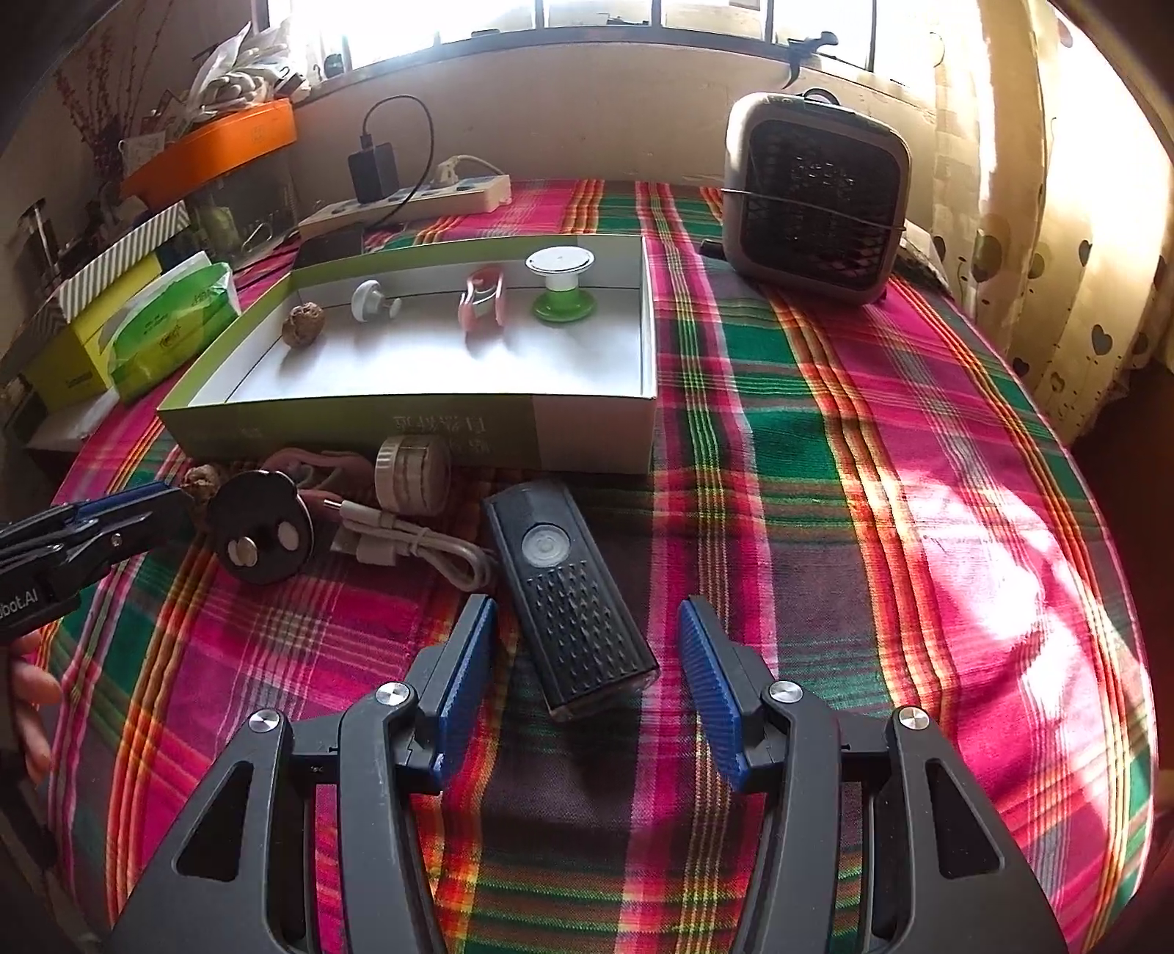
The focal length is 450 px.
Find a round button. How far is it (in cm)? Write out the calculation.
Position in the image: (544, 544)
Edge pixels: (522, 545), (570, 545)
Apparent span = 570 − 522 = 48 px
Real span ≈ 1.3 cm
Distance = focal length × real span / apparent span = 450 × 1.3 / 48 = 12.2 cm
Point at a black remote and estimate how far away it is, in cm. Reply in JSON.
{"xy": [593, 657], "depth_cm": 9.8}
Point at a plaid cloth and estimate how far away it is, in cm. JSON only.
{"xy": [858, 481], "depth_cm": 15.3}
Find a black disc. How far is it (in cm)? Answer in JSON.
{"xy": [263, 531], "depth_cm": 12.5}
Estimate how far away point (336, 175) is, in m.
0.455
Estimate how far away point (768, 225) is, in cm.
21.9
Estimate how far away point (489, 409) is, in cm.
13.6
